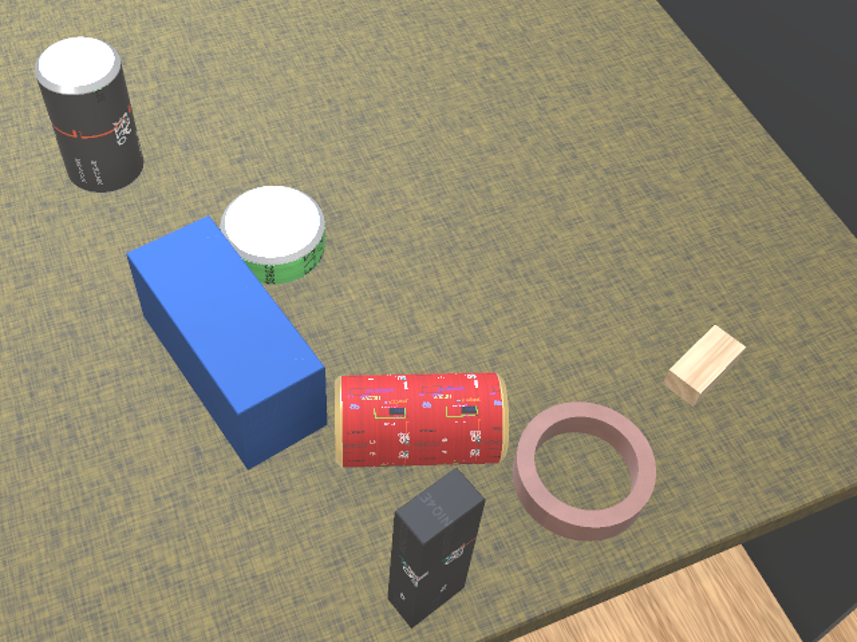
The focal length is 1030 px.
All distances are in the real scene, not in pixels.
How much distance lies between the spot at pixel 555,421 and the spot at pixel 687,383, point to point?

11.4cm.

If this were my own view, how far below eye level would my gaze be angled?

55°.

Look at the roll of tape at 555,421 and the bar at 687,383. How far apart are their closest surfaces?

6.1cm.

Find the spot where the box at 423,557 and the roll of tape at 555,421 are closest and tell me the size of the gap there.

7.3cm.

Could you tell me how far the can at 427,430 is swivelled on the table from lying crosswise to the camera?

4°.

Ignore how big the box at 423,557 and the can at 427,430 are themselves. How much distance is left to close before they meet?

6.1cm.

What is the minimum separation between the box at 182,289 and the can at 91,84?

13.0cm.

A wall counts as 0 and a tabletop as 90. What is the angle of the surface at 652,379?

90°.

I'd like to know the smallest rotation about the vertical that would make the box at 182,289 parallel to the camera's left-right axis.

54°.

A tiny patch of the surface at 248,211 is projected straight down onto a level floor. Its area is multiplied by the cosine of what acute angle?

0°.

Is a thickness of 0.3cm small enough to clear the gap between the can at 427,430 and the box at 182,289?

Yes.

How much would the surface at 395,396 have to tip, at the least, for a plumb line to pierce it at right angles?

1°.

